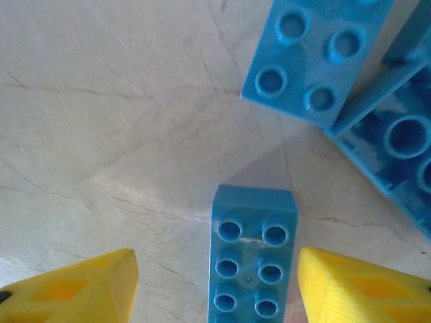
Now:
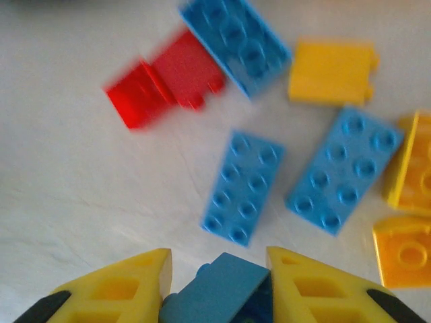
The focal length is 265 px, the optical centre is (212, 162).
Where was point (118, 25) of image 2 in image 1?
out of view
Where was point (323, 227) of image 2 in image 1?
moved
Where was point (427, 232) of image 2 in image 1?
out of view
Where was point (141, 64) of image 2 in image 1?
out of view
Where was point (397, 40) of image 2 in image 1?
out of view
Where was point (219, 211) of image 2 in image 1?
[284, 55]
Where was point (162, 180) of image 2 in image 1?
[158, 27]
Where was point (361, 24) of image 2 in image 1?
out of view
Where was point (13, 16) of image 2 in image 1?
out of view
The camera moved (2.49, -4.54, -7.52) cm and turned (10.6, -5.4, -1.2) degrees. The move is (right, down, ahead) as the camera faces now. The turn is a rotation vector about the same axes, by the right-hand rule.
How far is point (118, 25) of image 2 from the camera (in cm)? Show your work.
Match in image 1: out of view, so can't triangulate
Depth ≈ 18.3 cm
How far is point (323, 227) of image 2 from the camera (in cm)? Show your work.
Match in image 1: it moved, so can't triangulate
Depth ≈ 14.2 cm
